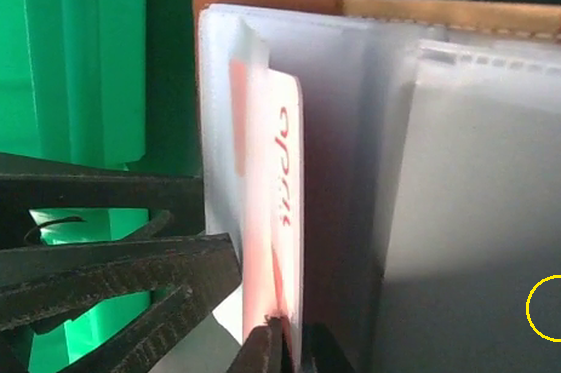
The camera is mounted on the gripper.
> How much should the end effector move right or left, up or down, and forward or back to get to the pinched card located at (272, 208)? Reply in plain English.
Your fingertips get to the pinched card located at (272, 208) if you move the hand 0.4 centimeters left, 2.7 centimeters up and 0.9 centimeters forward.
